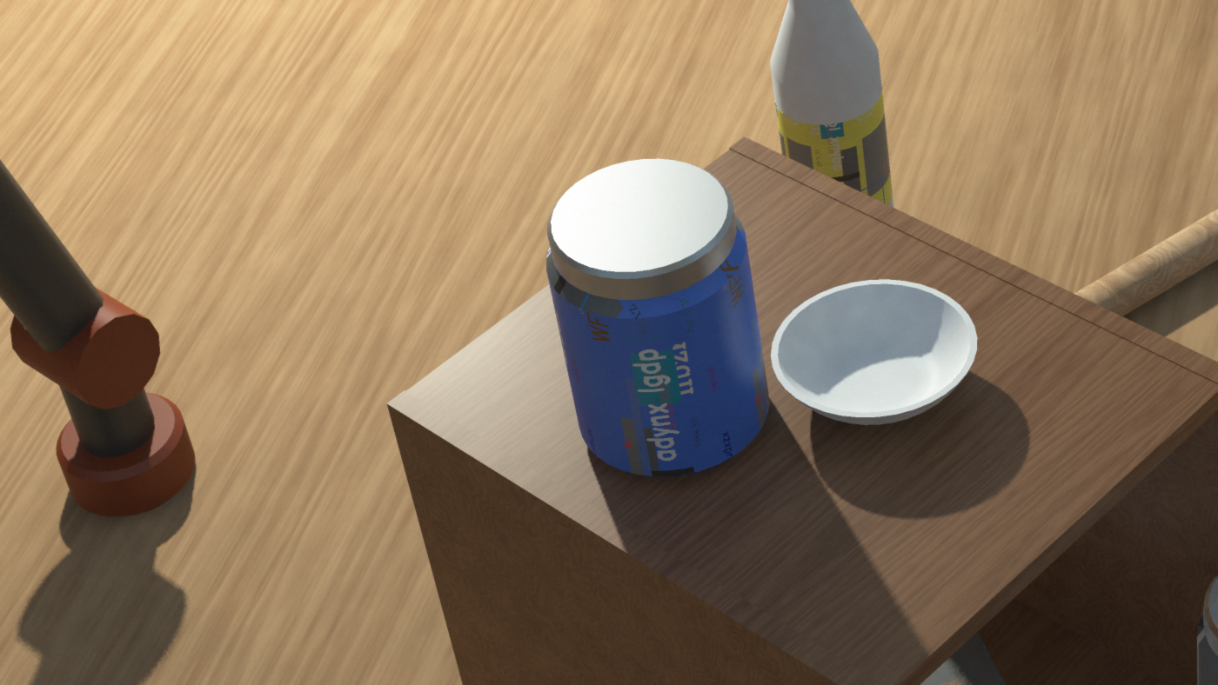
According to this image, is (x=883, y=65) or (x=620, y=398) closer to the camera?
(x=620, y=398)

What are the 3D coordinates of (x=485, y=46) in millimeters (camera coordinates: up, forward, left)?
(196, 1817, 81)

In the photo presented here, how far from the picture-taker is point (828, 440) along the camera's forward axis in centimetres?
116.6

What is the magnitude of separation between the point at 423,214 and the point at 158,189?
7.21 inches

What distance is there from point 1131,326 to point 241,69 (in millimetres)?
821

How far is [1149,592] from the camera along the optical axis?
4.201 feet

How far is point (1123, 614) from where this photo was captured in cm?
130.6

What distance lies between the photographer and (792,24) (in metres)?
1.489

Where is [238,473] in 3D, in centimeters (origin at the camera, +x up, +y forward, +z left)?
(-7.3, 153.8, 20.7)

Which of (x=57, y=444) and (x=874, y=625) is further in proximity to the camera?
(x=57, y=444)

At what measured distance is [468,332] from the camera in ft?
5.250

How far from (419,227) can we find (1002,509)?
640 mm

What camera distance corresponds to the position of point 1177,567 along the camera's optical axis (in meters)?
1.253

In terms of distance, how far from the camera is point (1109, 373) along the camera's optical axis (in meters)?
1.172

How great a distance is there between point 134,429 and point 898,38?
566 mm

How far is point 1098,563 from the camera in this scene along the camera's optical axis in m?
1.298

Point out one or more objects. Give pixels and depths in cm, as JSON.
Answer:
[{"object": "jar", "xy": [657, 317], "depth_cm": 109.7}]

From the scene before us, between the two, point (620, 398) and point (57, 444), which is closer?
point (620, 398)
